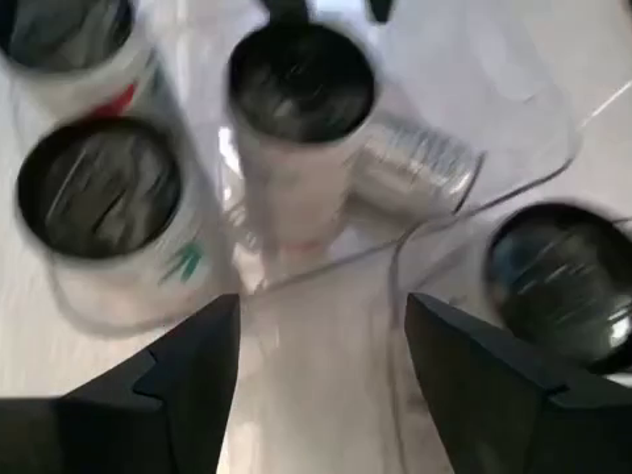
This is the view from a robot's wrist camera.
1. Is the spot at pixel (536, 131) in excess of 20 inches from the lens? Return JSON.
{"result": false}
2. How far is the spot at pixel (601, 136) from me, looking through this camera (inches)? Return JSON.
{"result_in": 13.7}
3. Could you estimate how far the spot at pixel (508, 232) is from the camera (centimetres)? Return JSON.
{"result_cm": 14.2}
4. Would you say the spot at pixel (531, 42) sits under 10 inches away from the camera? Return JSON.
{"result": false}
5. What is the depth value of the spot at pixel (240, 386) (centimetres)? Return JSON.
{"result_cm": 27.2}
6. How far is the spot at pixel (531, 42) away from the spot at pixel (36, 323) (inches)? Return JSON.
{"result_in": 17.4}
